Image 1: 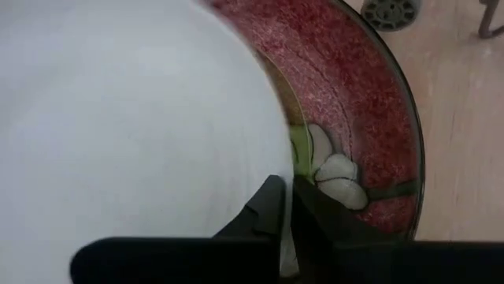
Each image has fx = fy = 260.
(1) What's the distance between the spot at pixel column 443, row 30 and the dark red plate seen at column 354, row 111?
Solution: 82 mm
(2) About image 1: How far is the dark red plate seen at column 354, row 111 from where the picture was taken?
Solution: 138 mm
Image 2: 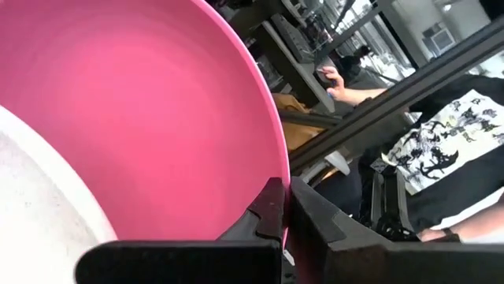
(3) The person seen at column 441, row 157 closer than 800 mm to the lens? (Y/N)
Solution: Y
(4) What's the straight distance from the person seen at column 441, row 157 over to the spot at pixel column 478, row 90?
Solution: 188 mm
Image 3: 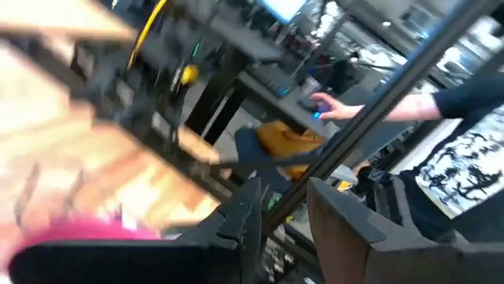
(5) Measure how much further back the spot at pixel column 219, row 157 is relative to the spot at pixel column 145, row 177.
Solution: 208 mm
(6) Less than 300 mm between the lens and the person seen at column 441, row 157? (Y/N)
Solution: N
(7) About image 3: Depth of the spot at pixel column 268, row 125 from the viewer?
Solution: 1388 mm
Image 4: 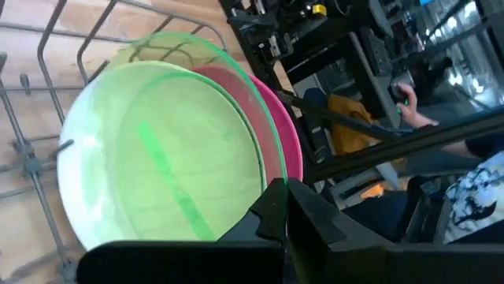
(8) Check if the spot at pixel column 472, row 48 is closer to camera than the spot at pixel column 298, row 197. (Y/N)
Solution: N
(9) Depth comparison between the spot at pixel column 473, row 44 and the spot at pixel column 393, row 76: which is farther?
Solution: the spot at pixel column 473, row 44
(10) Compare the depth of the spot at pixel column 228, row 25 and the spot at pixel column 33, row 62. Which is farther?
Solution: the spot at pixel column 228, row 25
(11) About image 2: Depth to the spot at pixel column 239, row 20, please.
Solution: 728 mm
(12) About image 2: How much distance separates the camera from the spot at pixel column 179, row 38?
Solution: 123 mm
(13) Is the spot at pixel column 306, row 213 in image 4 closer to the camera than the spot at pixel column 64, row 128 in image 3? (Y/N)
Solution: Y
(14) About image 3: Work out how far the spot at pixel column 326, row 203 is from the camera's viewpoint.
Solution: 79 mm
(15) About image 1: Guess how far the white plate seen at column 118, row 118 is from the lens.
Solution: 142 mm
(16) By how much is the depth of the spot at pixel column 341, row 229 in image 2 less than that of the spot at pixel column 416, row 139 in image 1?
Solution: 61 mm
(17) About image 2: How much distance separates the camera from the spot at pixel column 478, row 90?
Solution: 622 mm
